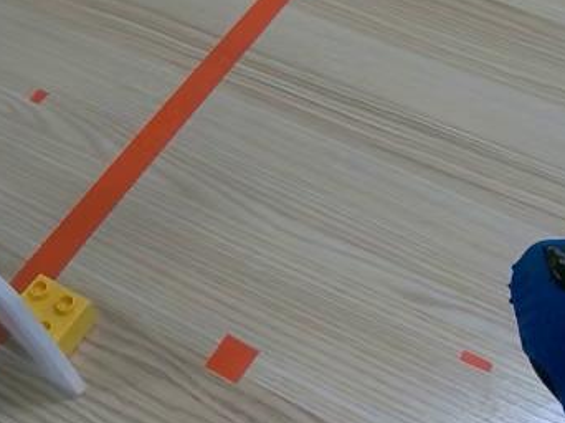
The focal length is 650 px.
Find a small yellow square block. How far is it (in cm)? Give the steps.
Position in the image: (63, 311)
Edges: (32, 281), (84, 334)
Apparent size = √((84 − 32)² + (334 − 281)²) = 74 px
Real size ≈ 3.8 cm
Depth = focal length × real size ÷ apparent size = 650 × 3.8 ÷ 74 = 33.4 cm
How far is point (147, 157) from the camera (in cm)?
37.9
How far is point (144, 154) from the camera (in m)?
0.380
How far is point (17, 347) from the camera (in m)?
0.290
